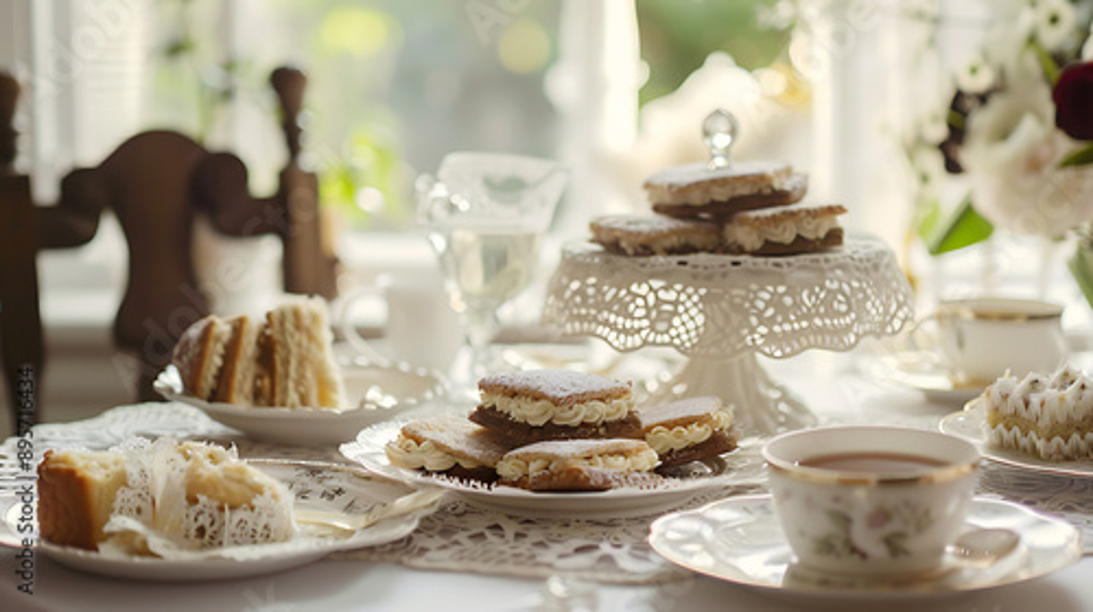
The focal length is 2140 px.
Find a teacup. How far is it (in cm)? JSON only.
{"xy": [871, 497], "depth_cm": 79.9}
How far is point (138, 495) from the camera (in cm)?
86.2
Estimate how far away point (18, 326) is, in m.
1.471
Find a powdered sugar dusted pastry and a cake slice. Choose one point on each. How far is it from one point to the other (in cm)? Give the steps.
Powdered sugar dusted pastry: at (556, 405), depth ≈ 92.9 cm
Cake slice: at (158, 499), depth ≈ 86.4 cm
Offset across the image ≈ 16.4 cm
Depth offset = 92.9 - 86.4 = 6.5 cm
Distance = sqrt(offset across the image^2 + depth offset^2) = sqrt(16.4^2 + 6.5^2) = 17.6 cm
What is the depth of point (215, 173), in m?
1.598
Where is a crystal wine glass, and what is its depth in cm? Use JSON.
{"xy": [486, 237], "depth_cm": 119.3}
